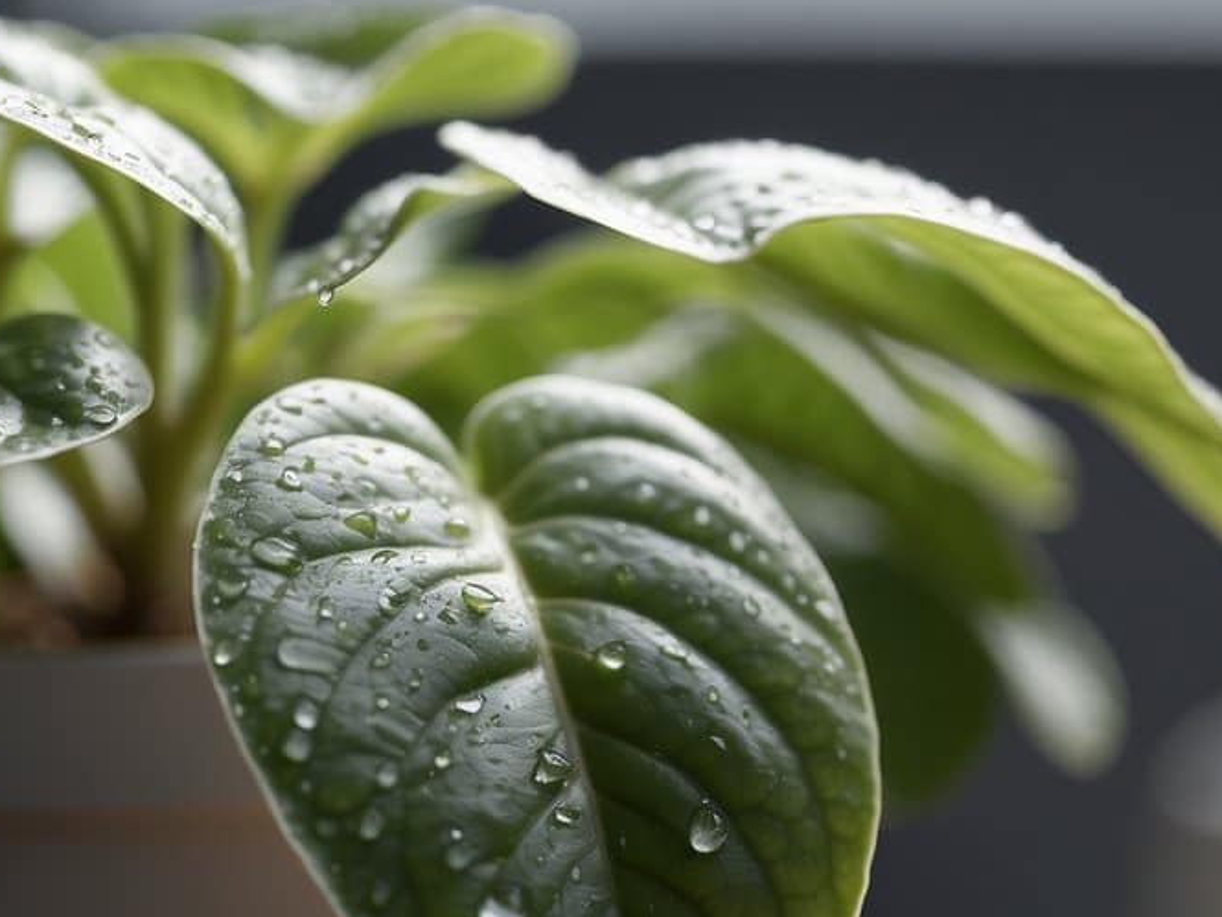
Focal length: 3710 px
Estimate the camera's range to the green leaf at pixel (x=952, y=308). (Unit: millimetres)

About 469 mm

In this picture, how far from the camera is the potted plant at pixel (x=137, y=461)? (Unit: millimetres)

About 481 mm

Would you say the point at (x=11, y=689) or the point at (x=635, y=855) is farther from the camera?

The point at (x=11, y=689)

What depth would a depth sensor at the camera report for the point at (x=856, y=540)? (Unit: millimetres)

About 526 mm

